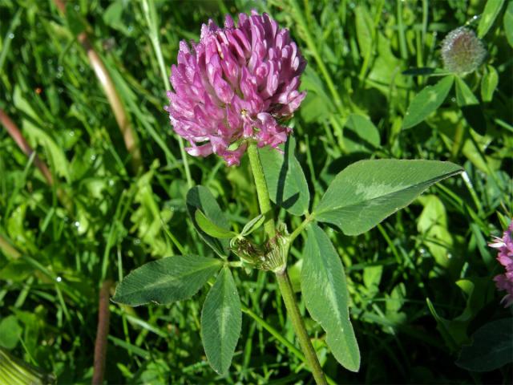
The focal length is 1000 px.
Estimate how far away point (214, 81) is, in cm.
18.3
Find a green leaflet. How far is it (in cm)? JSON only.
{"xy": [377, 192], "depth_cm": 18.8}
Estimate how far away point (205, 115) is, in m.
0.184
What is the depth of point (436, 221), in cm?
24.8
